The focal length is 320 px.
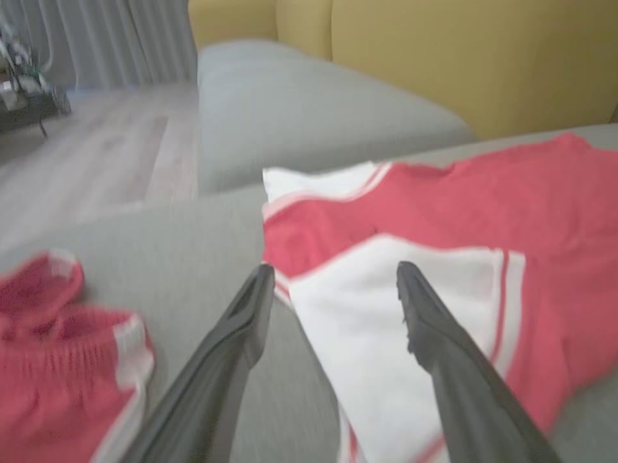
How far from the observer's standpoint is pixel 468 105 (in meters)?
0.663

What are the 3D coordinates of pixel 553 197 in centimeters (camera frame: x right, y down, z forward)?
(22.2, -3.0, 26.7)

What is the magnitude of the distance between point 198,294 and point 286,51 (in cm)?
155.4

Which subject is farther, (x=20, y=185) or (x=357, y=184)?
(x=20, y=185)

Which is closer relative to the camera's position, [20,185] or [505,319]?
[505,319]

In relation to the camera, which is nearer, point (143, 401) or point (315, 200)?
point (143, 401)

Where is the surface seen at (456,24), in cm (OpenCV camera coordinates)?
(32.0, -45.4, 64.7)

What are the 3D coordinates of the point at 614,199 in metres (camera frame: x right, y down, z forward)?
(0.277, -0.029, 0.260)

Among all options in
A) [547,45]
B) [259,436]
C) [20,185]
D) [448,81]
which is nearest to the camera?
[259,436]

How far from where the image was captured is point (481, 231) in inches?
9.81

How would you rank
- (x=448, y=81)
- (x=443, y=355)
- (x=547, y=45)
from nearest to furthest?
1. (x=443, y=355)
2. (x=547, y=45)
3. (x=448, y=81)

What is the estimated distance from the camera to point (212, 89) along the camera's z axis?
0.958 m

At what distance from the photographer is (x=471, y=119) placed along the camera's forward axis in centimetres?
66.6

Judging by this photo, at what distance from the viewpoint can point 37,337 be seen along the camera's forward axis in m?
0.185

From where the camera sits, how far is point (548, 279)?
19.7 cm

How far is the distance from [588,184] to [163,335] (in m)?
0.393

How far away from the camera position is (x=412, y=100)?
70.6 centimetres

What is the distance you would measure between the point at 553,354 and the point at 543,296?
40mm

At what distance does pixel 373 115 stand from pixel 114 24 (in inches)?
130.09

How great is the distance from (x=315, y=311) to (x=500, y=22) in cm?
66.1

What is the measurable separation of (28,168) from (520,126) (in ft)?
6.548

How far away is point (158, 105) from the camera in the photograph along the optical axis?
2.308m

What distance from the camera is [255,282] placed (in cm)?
9.6
